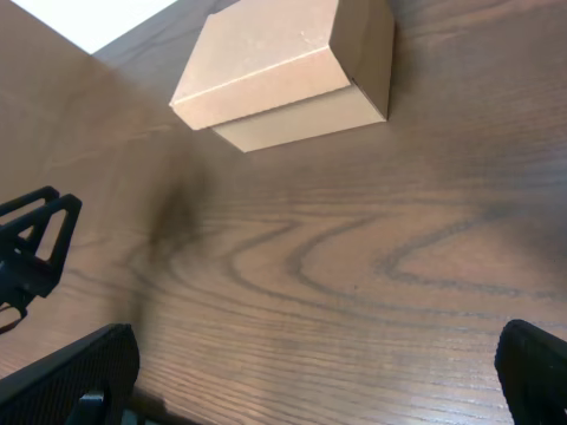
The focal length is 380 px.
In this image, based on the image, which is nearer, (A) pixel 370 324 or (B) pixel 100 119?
(A) pixel 370 324

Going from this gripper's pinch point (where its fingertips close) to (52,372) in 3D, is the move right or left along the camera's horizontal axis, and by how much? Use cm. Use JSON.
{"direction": "left", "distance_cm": 4.8}

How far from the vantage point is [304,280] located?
14.13 inches

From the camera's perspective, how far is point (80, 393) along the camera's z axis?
79 millimetres

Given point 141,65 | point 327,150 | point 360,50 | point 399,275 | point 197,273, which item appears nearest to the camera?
point 399,275

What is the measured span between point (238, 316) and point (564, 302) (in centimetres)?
28.2

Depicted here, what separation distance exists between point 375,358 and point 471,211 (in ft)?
0.444

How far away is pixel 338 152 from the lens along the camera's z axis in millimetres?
387

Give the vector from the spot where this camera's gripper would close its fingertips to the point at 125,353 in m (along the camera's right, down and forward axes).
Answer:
(-0.045, 0.000, 0.001)

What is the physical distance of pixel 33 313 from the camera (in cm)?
68.4

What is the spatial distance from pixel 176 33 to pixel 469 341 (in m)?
0.732

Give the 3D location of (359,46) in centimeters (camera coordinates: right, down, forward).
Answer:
(6.6, -14.3, 32.4)

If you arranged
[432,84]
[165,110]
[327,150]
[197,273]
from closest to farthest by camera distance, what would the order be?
1. [432,84]
2. [327,150]
3. [197,273]
4. [165,110]

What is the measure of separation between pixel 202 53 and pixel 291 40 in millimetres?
132

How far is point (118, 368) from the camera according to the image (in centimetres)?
9.2

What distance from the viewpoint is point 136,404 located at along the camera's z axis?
1.451 feet

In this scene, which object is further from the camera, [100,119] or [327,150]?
[100,119]

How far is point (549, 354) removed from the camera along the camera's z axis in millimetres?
72

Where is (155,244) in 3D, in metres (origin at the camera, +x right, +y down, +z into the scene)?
(-0.172, 0.044, 0.533)

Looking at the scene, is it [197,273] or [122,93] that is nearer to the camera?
[197,273]

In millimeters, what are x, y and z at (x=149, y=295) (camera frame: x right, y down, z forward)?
(-169, 105, 499)

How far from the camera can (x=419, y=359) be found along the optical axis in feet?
0.887

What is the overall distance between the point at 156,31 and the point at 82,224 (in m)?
0.426

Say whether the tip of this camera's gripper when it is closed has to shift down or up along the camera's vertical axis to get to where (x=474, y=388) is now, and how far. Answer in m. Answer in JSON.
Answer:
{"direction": "down", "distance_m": 0.082}

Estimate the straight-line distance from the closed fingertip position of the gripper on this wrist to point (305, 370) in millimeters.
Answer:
252

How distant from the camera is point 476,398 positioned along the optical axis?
240 millimetres

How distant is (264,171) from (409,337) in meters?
0.247
